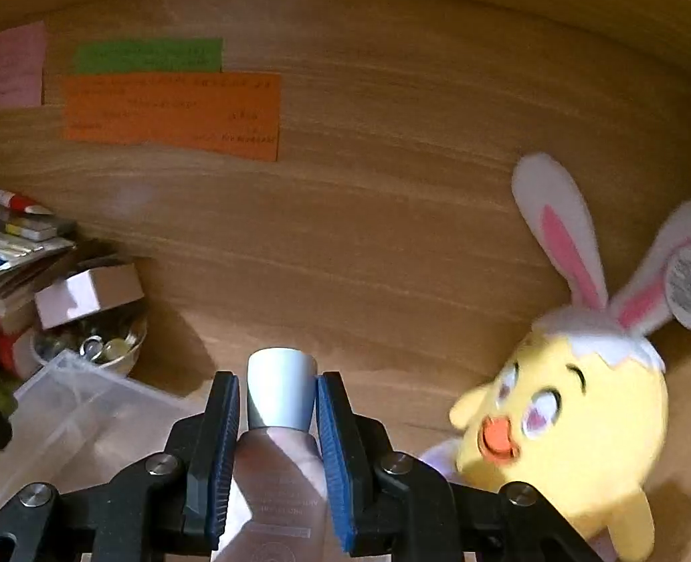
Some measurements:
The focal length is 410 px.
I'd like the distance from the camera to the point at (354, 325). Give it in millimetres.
334 millimetres
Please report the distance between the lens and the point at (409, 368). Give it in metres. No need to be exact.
0.34 metres
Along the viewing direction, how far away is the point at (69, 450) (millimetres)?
249 millimetres
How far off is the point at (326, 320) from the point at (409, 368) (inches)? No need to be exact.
3 inches
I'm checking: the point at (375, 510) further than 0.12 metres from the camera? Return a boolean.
false
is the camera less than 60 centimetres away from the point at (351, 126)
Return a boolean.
true
